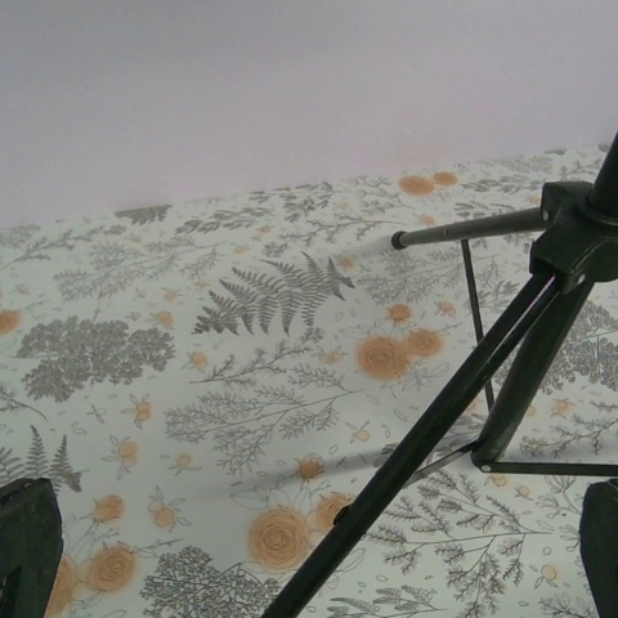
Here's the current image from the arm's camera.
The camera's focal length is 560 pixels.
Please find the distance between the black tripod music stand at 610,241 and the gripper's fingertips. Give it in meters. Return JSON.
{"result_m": 0.185}
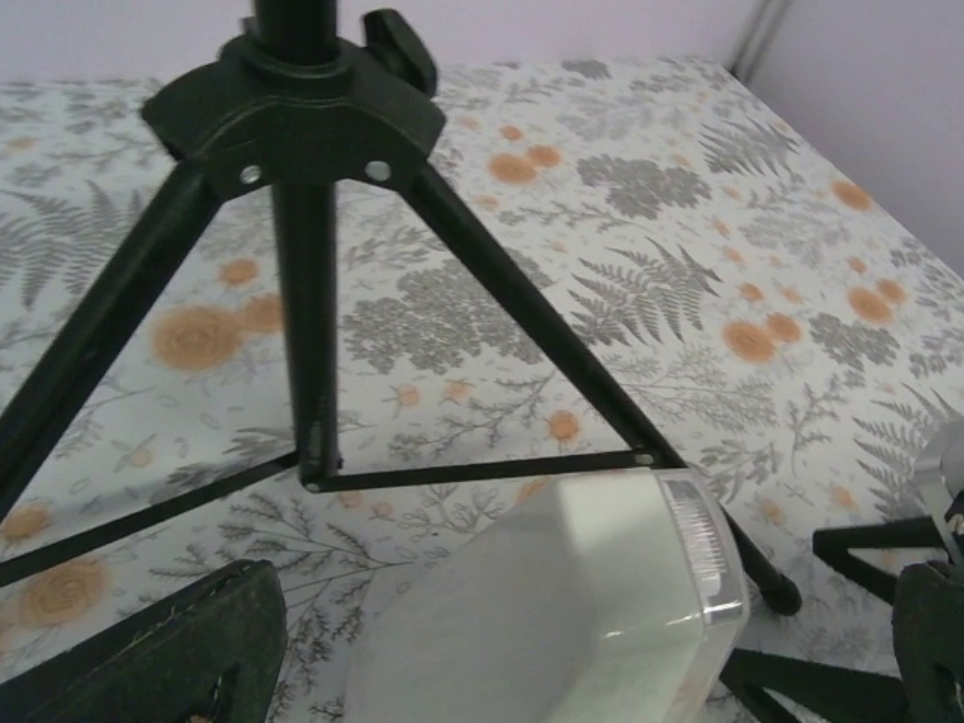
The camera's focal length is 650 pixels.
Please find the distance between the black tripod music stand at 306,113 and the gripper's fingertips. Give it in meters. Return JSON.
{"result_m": 0.128}
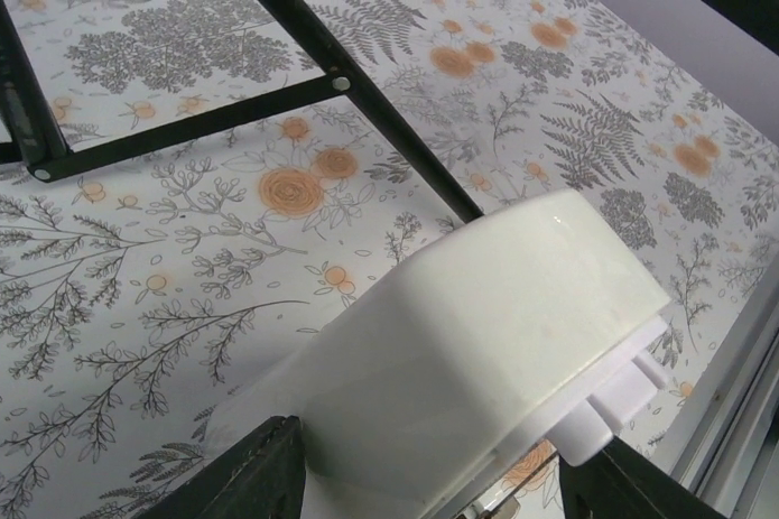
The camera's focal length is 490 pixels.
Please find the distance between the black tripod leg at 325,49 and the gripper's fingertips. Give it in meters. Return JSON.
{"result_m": 0.164}
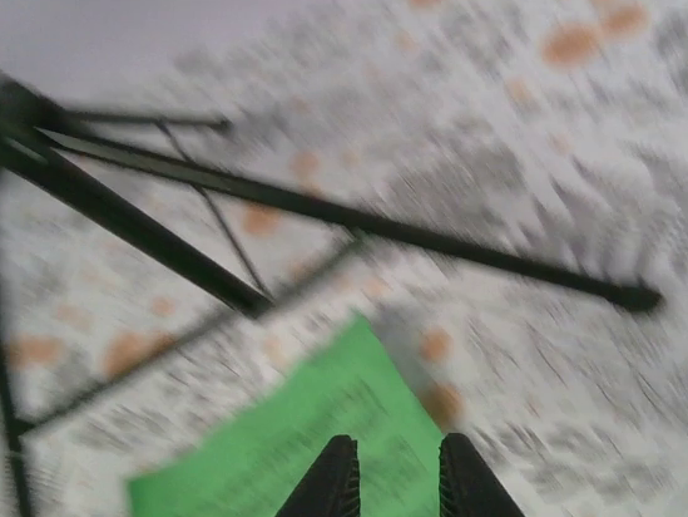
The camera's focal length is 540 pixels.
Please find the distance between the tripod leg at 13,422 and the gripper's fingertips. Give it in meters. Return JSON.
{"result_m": 0.281}
